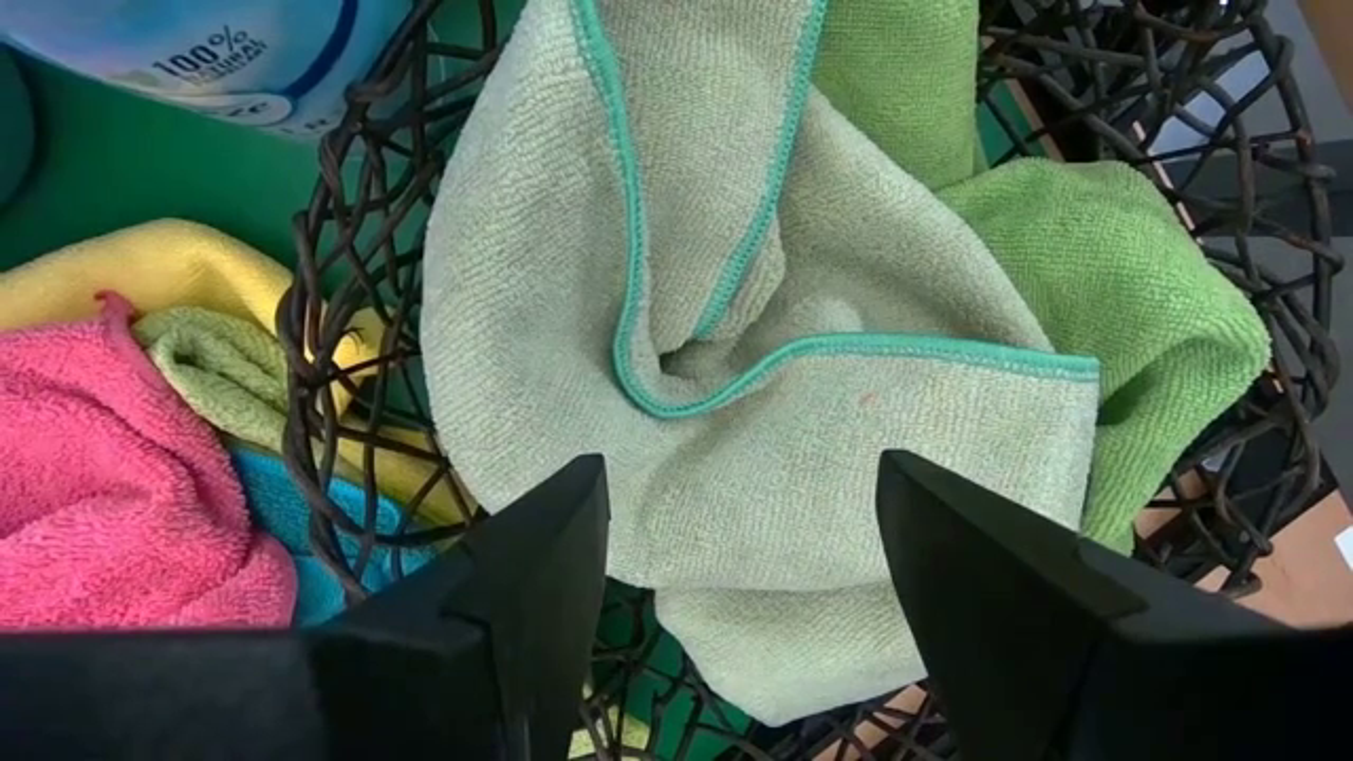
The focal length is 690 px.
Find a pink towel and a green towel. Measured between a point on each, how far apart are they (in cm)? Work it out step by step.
Pink towel: at (134, 550), depth ≈ 20.9 cm
Green towel: at (214, 351), depth ≈ 23.3 cm
Gap across the image ≈ 6.2 cm
Depth gap = 23.3 - 20.9 = 2.4 cm
Distance = √(gap across the image² + depth gap²) = √(6.2² + 2.4²) = 6.6 cm
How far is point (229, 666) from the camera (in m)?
0.034
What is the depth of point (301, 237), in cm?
16.8
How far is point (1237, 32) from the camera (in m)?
0.200
